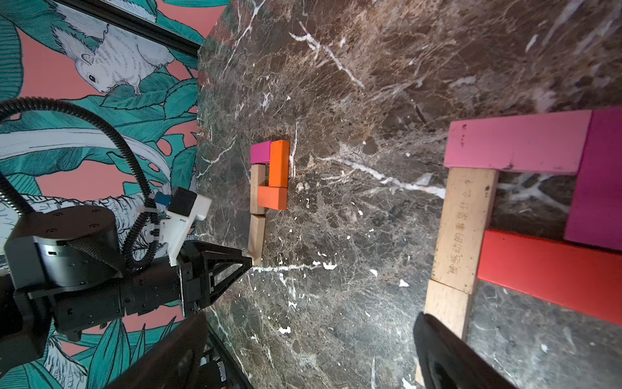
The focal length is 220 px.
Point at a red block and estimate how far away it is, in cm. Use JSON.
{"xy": [512, 254], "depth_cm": 12.4}
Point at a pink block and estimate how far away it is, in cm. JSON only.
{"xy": [536, 143], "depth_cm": 11.8}
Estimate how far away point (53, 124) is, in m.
0.502
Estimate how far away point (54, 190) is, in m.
0.508
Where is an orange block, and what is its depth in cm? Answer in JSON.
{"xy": [279, 147], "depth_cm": 30.3}
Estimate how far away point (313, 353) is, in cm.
26.9
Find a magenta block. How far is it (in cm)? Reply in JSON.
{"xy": [260, 150], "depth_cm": 34.3}
